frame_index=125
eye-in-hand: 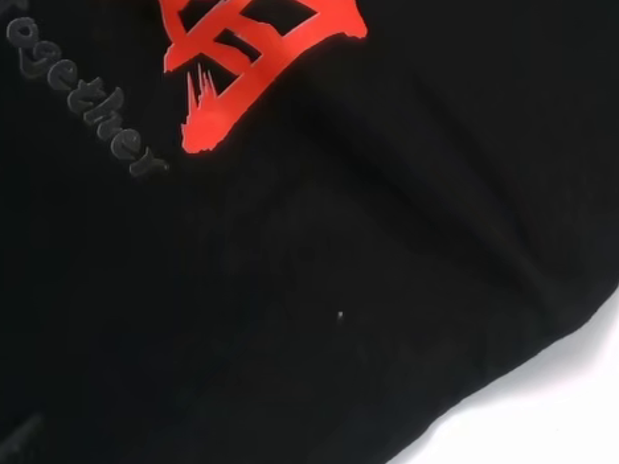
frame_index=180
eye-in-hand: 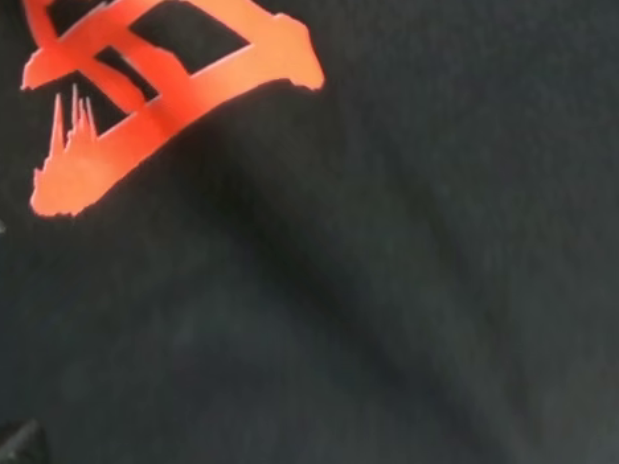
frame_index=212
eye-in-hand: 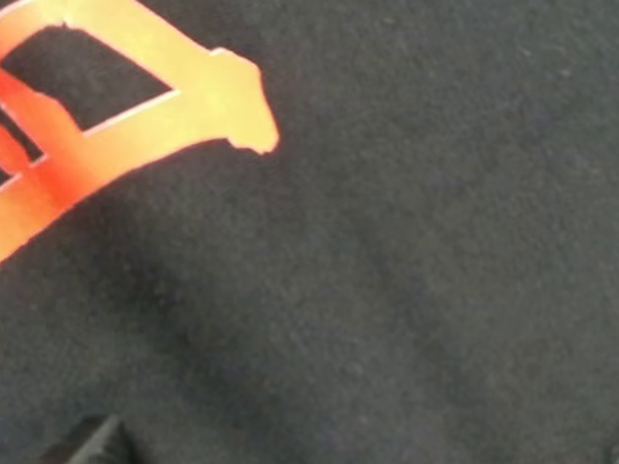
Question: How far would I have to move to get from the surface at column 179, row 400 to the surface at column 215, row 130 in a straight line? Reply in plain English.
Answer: Measured in 3D, the distance from the surface at column 179, row 400 to the surface at column 215, row 130 is 4.0 cm.

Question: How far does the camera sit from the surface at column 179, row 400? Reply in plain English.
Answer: Along the camera's viewing axis, the surface at column 179, row 400 is 11.8 cm out.

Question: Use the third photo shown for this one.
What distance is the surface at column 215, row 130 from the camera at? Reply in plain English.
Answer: The surface at column 215, row 130 has a depth from the camera of 11.1 cm.

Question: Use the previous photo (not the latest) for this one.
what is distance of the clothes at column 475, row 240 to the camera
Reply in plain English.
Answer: Measured from the camera, the clothes at column 475, row 240 is 15.9 cm away.

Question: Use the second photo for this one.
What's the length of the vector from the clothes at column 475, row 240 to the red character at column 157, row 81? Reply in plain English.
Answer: The clothes at column 475, row 240 and the red character at column 157, row 81 are 7.0 cm apart.

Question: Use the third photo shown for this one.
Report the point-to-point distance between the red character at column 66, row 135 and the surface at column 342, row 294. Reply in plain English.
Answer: Taking depth into account, the red character at column 66, row 135 and the surface at column 342, row 294 are 4.4 cm apart.

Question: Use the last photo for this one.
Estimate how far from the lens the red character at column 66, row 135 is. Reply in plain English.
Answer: The red character at column 66, row 135 appears at a camera distance of 11.3 cm.

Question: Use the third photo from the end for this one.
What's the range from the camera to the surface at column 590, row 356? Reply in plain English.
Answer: From the lens, the surface at column 590, row 356 is about 24.4 cm away.

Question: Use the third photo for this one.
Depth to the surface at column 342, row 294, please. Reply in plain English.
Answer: The distance from the camera to the surface at column 342, row 294 is 11.4 cm.

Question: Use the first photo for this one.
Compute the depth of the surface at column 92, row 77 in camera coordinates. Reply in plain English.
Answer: Seen from the camera, the surface at column 92, row 77 lies at a depth of 23.2 cm.

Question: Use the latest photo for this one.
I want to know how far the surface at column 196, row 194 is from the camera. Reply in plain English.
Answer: In camera coordinates, the surface at column 196, row 194 has a depth of 11.2 cm.

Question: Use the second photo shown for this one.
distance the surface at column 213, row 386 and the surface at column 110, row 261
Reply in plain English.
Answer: Measured point to point, the surface at column 213, row 386 and the surface at column 110, row 261 are 3.3 cm apart.

